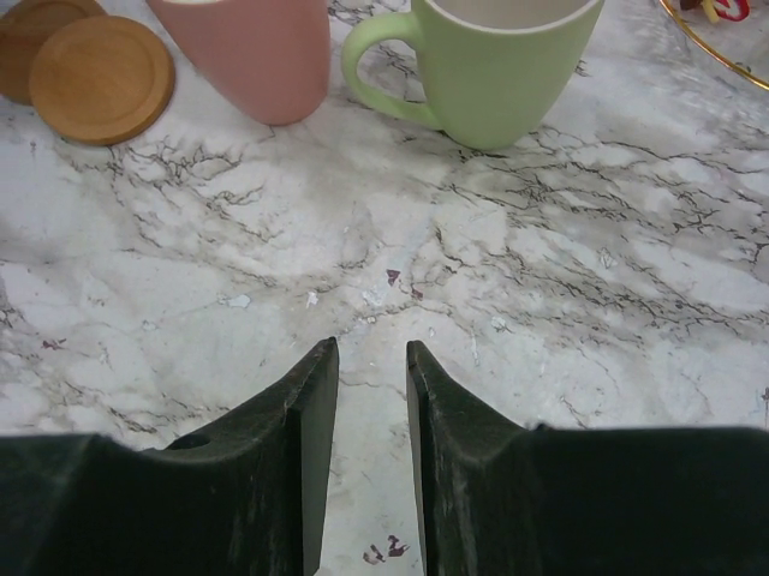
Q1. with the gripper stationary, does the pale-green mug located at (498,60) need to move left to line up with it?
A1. yes

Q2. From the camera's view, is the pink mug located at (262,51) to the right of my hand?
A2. no

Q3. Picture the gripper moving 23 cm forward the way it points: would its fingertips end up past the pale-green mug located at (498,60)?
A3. yes

